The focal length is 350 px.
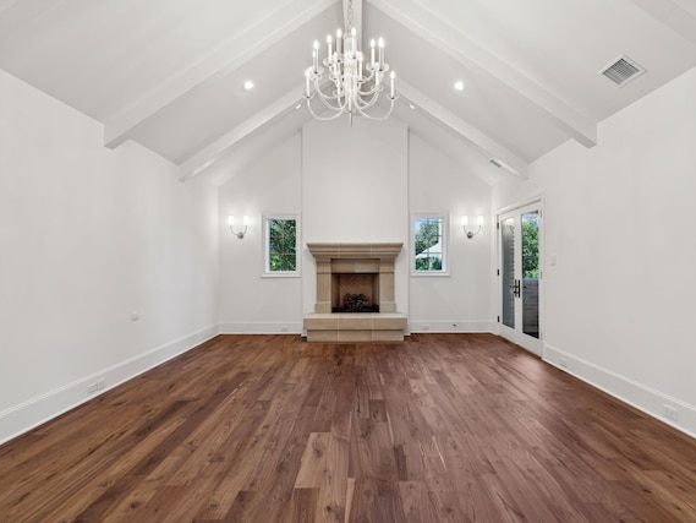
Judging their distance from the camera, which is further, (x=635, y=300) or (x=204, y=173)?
(x=204, y=173)

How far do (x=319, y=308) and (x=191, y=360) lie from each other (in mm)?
2350

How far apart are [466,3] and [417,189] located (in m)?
3.54

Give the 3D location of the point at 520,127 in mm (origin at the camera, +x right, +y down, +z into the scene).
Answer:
(2238, -1723, 4500)

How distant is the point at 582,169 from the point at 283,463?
4.15 meters

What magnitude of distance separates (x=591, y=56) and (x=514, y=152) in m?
2.20

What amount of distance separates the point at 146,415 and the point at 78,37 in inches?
119

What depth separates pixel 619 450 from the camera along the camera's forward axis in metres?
2.30

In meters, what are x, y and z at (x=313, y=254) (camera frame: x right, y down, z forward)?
(-0.61, -0.13, 6.45)

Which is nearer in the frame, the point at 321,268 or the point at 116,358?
the point at 116,358

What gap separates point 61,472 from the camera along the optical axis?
2.20 metres

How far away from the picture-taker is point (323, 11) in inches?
162

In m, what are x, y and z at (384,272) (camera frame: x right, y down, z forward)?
(0.70, 0.21, 6.58)

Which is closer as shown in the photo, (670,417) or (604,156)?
(670,417)

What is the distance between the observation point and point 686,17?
2.16 m

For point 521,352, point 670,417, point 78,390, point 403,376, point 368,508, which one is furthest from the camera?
point 521,352

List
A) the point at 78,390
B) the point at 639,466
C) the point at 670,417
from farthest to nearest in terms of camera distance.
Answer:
the point at 78,390, the point at 670,417, the point at 639,466

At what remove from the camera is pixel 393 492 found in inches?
75.1

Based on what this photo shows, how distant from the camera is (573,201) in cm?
405

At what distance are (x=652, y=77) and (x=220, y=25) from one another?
3929 mm

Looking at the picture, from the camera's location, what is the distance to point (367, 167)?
6584 mm

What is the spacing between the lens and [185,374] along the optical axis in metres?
4.22

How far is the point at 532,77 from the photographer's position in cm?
364
